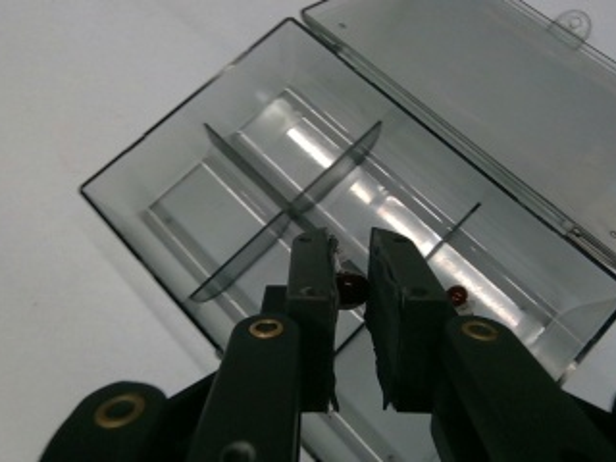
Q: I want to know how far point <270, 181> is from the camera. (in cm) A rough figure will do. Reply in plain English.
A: The depth of point <270, 181> is 22 centimeters.
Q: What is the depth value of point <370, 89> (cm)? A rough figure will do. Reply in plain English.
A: The range from the camera to point <370, 89> is 19 centimeters.
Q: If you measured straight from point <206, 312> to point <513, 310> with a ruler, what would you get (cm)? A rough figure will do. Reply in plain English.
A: The actual distance between point <206, 312> and point <513, 310> is close to 14 centimeters.
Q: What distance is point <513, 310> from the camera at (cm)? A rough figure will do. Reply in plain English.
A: Along the camera's viewing axis, point <513, 310> is 19 centimeters out.
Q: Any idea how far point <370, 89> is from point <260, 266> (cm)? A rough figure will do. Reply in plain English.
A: Point <370, 89> and point <260, 266> are 10 centimeters apart.
